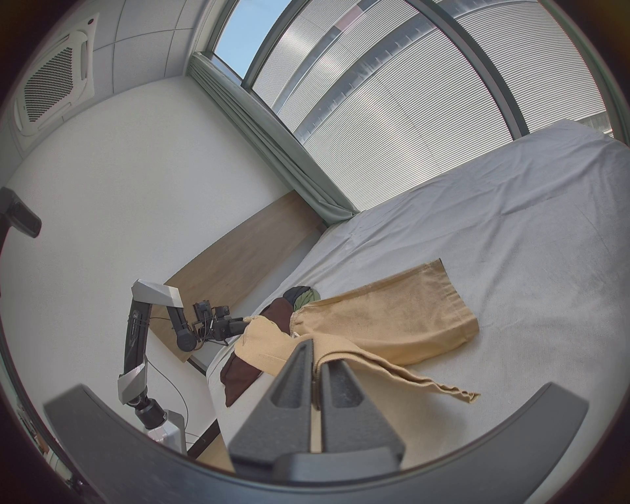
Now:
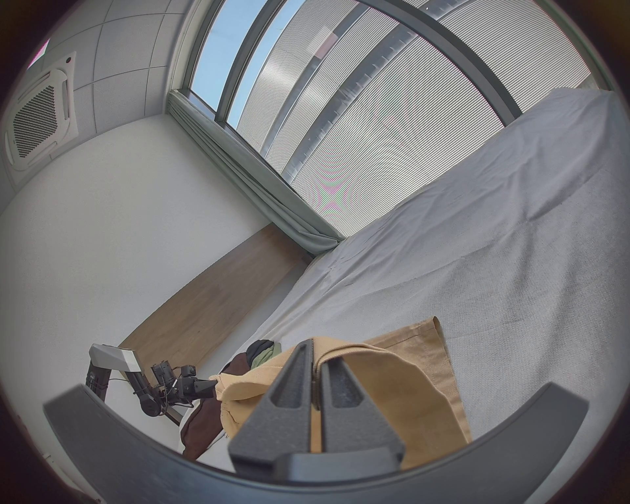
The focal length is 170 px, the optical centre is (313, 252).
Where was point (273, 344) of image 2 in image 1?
[310, 288]
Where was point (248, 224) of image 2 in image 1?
[271, 190]
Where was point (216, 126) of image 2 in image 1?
[243, 92]
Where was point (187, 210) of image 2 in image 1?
[214, 173]
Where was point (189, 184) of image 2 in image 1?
[215, 148]
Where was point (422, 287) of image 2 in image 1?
[430, 245]
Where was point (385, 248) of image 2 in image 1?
[401, 221]
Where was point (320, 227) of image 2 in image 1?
[338, 199]
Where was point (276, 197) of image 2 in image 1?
[300, 167]
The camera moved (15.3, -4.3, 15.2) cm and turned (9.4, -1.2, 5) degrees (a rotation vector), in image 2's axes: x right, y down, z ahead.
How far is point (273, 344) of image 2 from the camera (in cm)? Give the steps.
In image 1: (310, 288)
Lens distortion: too large to triangulate
Depth ≈ 51.9 cm
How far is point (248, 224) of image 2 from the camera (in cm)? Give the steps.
In image 1: (271, 190)
Lens distortion: small
Without the rotation = (271, 190) rotated by (-9.4, 1.2, -5) degrees = (273, 224)
Parallax in x = 273 − 248 = 25 px
Pixels from centre = 273 − 313 = -40 px
Depth = (focal length × move right − pixels from centre × move ahead) / parallax = (170 × 15.3 − (-40) × 15.2) / 25 = (2601 − (-608)) / 25 = 3209 / 25 = 128.4 cm
